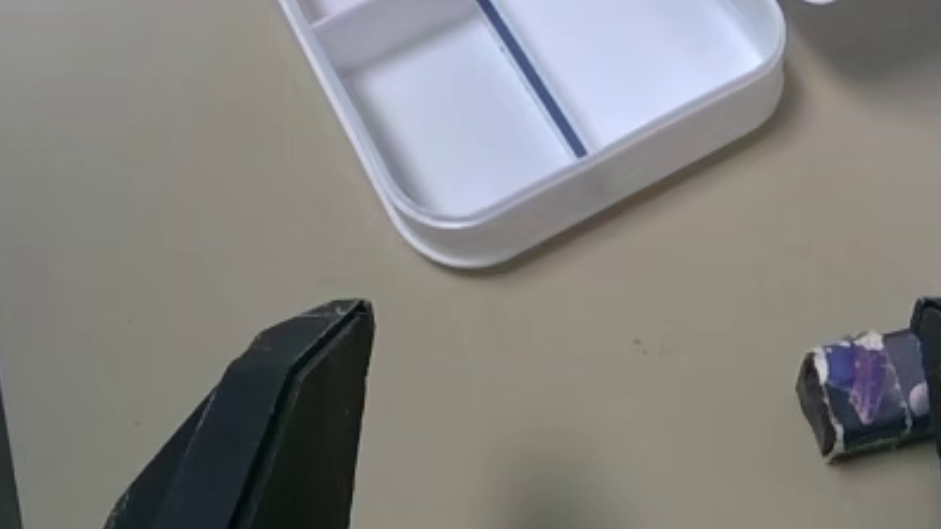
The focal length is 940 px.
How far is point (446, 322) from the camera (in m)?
0.176
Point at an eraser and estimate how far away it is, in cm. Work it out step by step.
Position in the image: (865, 391)
Opposite edges: (852, 338), (878, 452)
Size in the image = sqrt((878 - 852)**2 + (452 - 338)**2) = 117 px
Physical size ~ 1.9 cm
Distance = focal length * physical size / size in the image = 940 * 1.9 / 117 = 15.3 cm
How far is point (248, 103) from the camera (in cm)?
20.5
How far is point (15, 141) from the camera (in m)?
0.208
